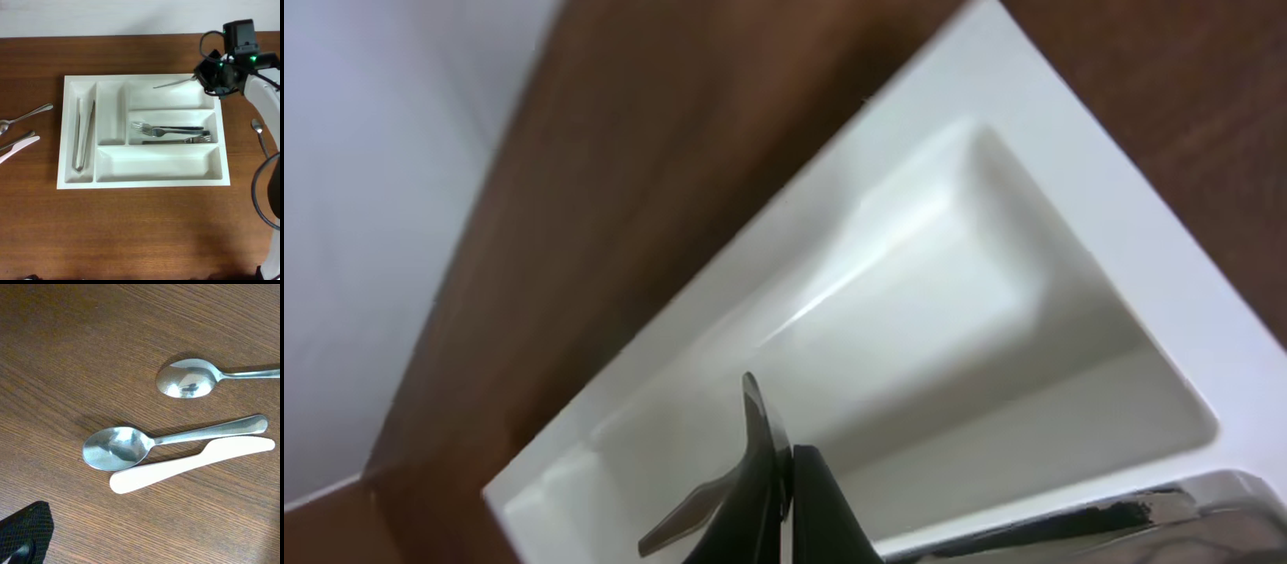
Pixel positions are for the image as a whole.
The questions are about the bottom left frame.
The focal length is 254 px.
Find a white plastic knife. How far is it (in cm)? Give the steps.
Pixel: (188, 463)
Opposite edges: (109, 484), (265, 437)
Apparent size = √((265 - 109)² + (484 - 437)²) = 163 px
Actual size ≈ 16.9 cm
Depth = focal length × actual size / apparent size = 254 × 16.9 / 163 = 26.3 cm
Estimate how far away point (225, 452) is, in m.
0.26
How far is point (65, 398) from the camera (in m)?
0.26
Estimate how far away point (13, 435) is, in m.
0.25
